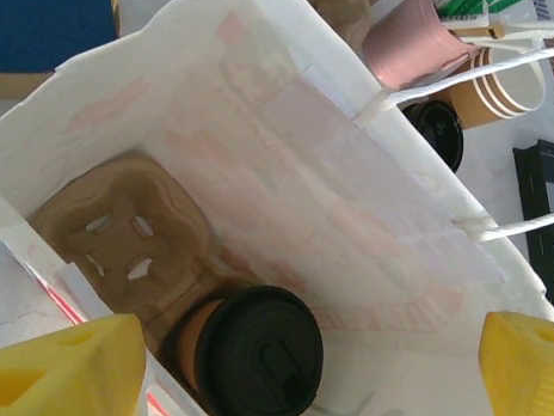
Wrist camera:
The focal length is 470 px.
Between the takeout coffee at pixel 257,356 and the cardboard cup carrier at pixel 124,231, the end effector is closest to the takeout coffee.
